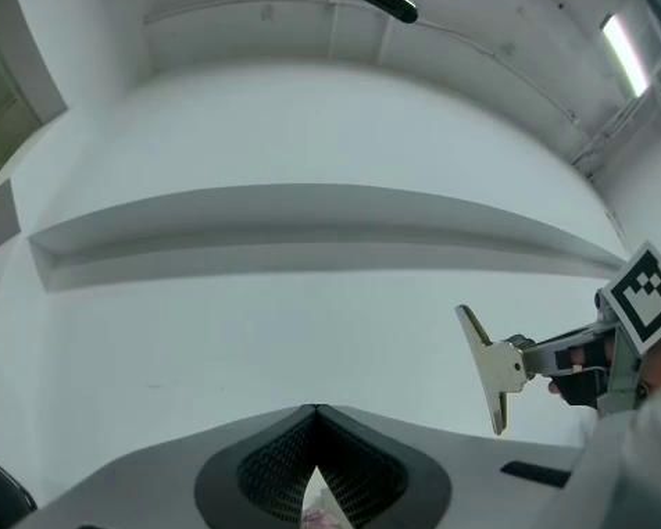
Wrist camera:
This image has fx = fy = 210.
distance point (318, 288) and point (249, 124)
a: 0.579 meters b: 1.912 meters c: 3.473 meters d: 1.052 meters
Answer: a
Depth to point (367, 463), please.
a: 0.026 meters b: 0.057 meters
Answer: b
Length of the straight line joining point (367, 463) and point (343, 364)?
a: 1.146 meters b: 0.425 meters c: 0.698 meters d: 0.259 meters
Answer: b
depth of point (172, 283)
a: 0.313 meters b: 0.474 meters
Answer: b
How far from the camera would you say point (318, 288) is?
a: 0.748 meters b: 1.047 meters c: 0.382 meters d: 0.534 meters
Answer: d
Which is nearer to us in this shot, point (249, 124) or point (143, 382)?
a: point (143, 382) b: point (249, 124)
Answer: a
